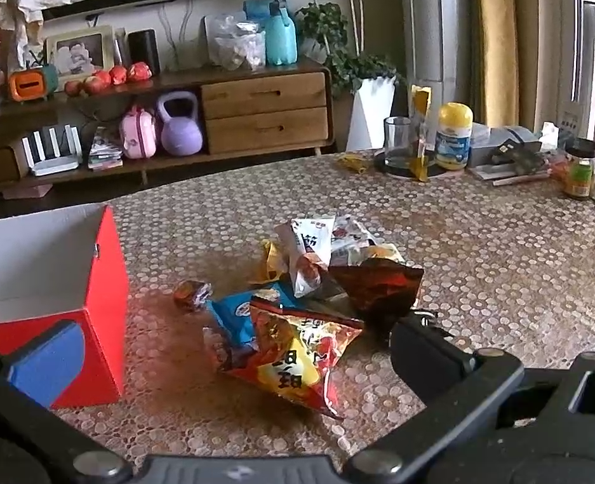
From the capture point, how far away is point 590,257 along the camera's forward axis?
539mm

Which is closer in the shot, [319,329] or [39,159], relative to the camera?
[319,329]

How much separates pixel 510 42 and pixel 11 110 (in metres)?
2.103

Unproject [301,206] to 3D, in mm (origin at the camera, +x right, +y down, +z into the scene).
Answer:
(6, -53, 714)

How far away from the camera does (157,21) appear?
1.905 m

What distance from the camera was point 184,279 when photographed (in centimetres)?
56.0

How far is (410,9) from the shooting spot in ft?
5.847

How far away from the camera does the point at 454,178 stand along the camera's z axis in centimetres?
77.4

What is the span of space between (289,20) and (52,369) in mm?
1886

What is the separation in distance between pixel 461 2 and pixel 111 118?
5.114 feet

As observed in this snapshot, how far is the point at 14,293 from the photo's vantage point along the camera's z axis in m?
0.516

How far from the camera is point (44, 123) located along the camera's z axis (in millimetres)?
1814

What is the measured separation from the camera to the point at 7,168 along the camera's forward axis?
1.751 metres

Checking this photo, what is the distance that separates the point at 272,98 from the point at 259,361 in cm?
159.1

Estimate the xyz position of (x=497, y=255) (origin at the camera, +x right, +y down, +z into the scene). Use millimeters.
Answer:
(253, 19, 563)

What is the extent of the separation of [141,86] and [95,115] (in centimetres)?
27.5

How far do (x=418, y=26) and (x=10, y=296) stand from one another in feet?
5.977

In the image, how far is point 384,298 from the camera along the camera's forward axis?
0.441 metres

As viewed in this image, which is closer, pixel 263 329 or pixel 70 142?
pixel 263 329

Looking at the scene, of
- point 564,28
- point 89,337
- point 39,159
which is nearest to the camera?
point 89,337

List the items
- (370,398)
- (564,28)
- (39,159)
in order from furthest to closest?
(39,159) → (564,28) → (370,398)

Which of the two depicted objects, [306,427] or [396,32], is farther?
[396,32]

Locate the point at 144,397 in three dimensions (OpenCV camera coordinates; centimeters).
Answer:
(-13.3, 14.0, 39.2)
